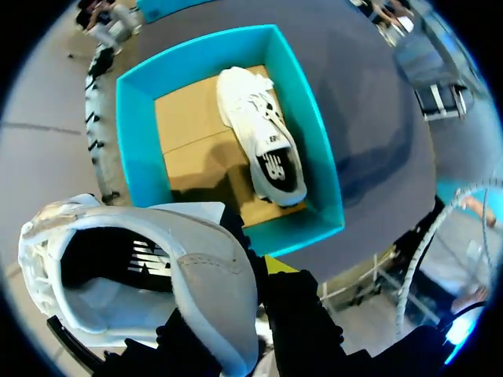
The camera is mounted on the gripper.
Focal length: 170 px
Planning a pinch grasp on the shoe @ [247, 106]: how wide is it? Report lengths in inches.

~2.9 in.

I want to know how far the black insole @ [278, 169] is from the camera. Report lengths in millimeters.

~297 mm.

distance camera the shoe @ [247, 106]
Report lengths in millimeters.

~248 mm.

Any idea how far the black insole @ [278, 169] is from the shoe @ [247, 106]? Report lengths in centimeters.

~12.4 cm.

